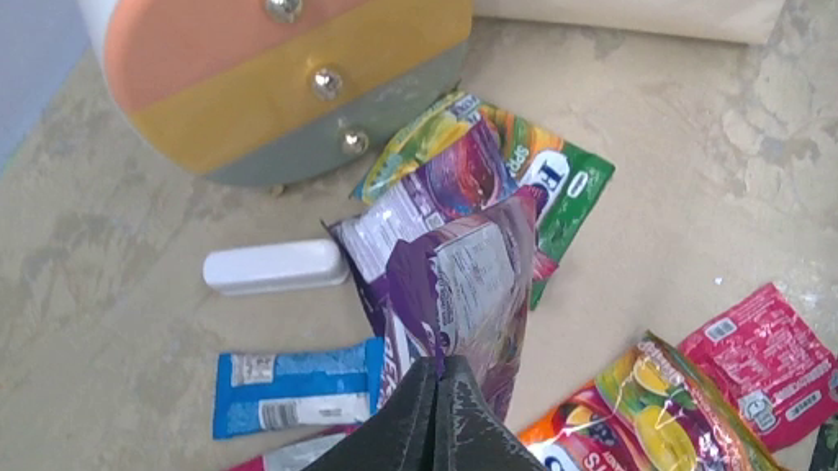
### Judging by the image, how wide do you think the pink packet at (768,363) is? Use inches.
approximately 4.0 in

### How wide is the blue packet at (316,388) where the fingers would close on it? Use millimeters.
approximately 51 mm

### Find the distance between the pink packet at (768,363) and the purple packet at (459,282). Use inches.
approximately 14.9 in

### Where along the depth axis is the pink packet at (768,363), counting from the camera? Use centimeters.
approximately 45.5 cm

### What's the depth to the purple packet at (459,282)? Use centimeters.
approximately 15.1 cm

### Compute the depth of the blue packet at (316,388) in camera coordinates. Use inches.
approximately 17.9 in

